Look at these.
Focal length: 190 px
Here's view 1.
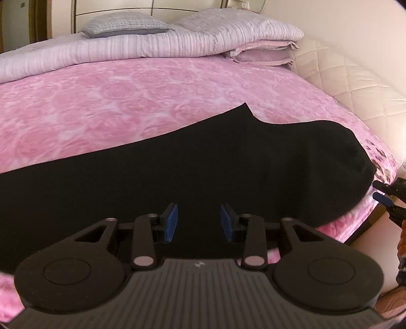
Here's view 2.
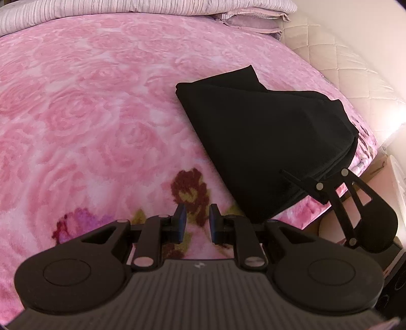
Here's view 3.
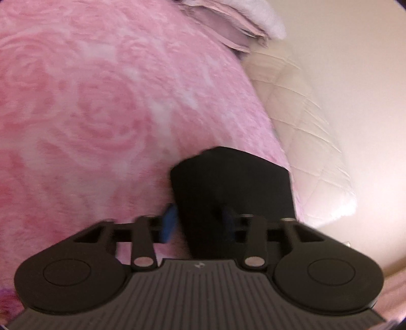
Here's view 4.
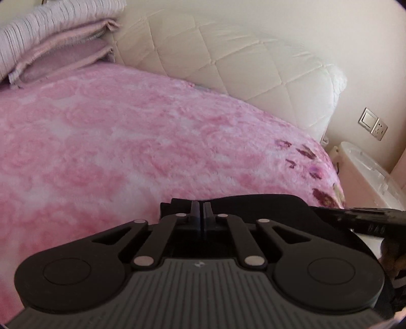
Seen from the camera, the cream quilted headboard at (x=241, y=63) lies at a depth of 506 mm.
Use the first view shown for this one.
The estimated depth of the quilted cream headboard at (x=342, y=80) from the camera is 694 mm.
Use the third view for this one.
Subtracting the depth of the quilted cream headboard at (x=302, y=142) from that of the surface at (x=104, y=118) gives -520 mm.
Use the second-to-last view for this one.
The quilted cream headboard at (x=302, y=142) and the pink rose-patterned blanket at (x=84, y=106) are 740 mm apart.
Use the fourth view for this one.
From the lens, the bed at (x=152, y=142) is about 288 mm away.
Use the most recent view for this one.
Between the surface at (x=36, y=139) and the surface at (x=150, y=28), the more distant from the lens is the surface at (x=150, y=28).
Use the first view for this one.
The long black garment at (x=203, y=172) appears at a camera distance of 280 mm.
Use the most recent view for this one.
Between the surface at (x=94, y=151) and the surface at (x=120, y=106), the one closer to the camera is the surface at (x=94, y=151).
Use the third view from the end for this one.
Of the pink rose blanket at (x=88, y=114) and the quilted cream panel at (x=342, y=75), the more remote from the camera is the quilted cream panel.
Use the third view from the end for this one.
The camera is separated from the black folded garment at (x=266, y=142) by 260 mm.
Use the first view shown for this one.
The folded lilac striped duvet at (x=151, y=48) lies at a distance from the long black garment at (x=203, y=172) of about 666 mm.
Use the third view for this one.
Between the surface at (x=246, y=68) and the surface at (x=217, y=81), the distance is 442 mm.
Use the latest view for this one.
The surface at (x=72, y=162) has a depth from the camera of 209 mm.
